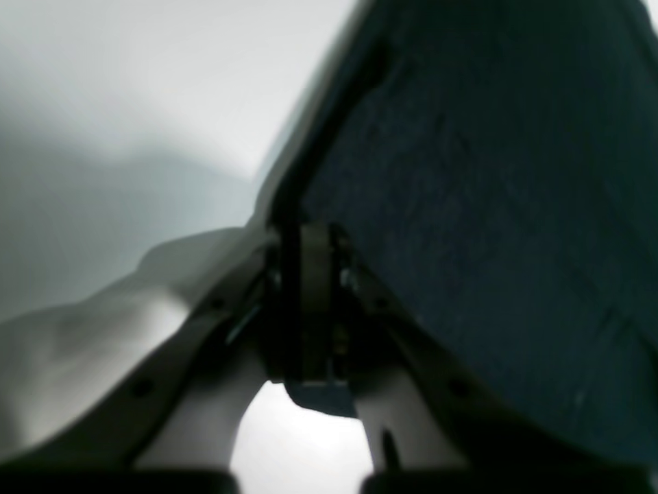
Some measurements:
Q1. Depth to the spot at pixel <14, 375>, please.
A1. Estimated at 9.6 cm.

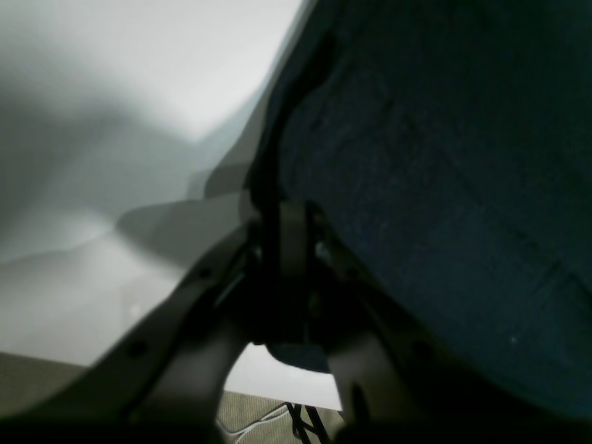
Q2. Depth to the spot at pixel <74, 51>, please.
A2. Estimated at 11.8 cm.

